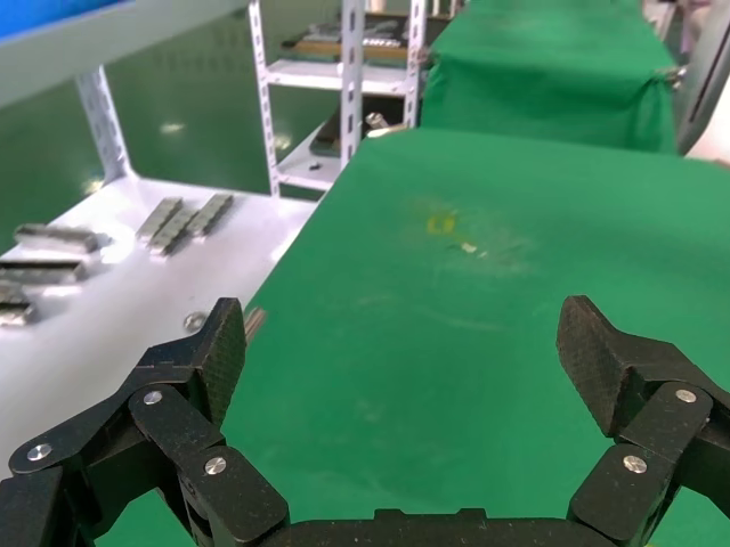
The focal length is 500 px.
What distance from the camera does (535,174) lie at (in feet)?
2.388

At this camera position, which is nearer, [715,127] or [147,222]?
[147,222]

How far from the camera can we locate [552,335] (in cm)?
47.3

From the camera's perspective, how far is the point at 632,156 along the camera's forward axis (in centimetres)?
77.7

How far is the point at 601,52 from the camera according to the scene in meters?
1.323

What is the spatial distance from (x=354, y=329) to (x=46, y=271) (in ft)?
1.741

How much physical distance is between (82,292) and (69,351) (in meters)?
0.121

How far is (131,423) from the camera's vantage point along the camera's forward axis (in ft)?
0.346

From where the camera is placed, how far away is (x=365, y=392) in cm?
42.2

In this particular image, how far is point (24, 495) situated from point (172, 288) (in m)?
0.684

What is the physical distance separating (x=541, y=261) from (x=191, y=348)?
0.504 meters

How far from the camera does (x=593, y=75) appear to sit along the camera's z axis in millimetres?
1252

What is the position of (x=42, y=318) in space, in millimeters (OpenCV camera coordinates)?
(-444, 62, 677)

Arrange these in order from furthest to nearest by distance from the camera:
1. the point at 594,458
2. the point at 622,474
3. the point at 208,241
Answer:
the point at 208,241 → the point at 594,458 → the point at 622,474

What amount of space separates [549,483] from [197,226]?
67.9cm

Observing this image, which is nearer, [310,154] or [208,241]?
[208,241]

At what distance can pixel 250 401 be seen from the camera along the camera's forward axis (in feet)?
1.357

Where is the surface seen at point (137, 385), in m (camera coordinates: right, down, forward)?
(-0.051, 0.025, 0.111)

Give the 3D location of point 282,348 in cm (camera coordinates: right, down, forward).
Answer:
(-7.7, 7.0, 46.1)

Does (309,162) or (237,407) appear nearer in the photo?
(237,407)

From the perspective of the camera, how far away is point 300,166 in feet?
5.997

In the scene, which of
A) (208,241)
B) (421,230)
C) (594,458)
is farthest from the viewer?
(208,241)

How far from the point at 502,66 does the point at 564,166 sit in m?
0.662
